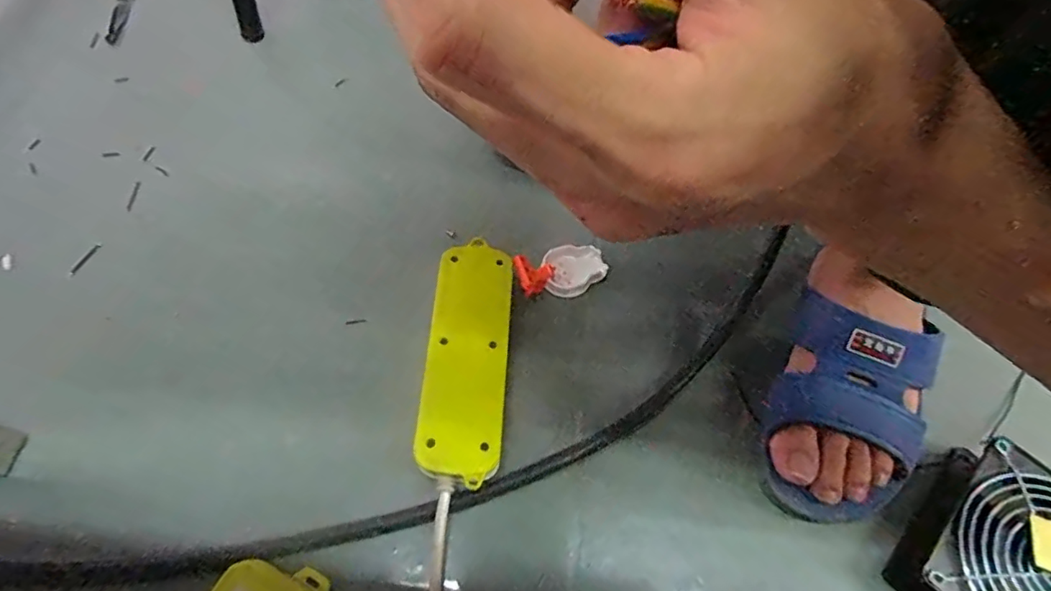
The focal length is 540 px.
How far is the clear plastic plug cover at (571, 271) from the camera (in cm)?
44.6
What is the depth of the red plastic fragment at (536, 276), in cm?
43.0
